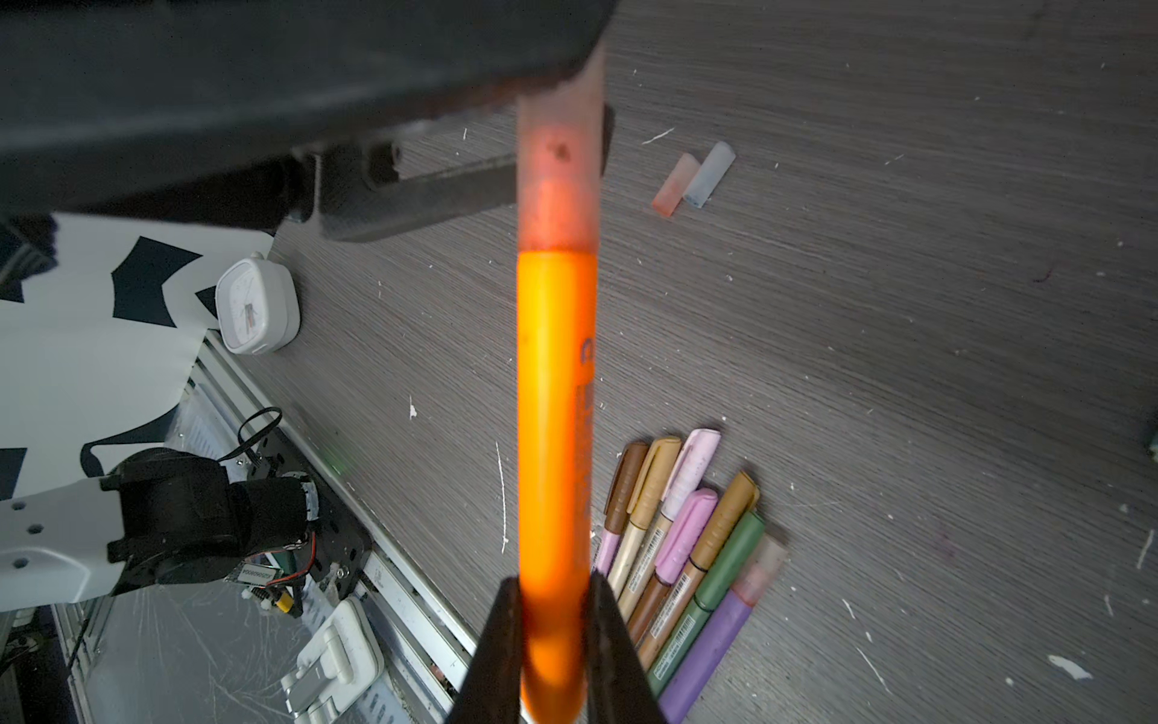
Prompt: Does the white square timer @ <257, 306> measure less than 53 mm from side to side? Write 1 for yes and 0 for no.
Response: 0

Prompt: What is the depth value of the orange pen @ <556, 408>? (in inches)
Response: 2.9

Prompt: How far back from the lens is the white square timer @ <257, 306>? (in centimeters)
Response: 44.4

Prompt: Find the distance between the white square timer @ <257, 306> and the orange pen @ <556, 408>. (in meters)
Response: 0.497

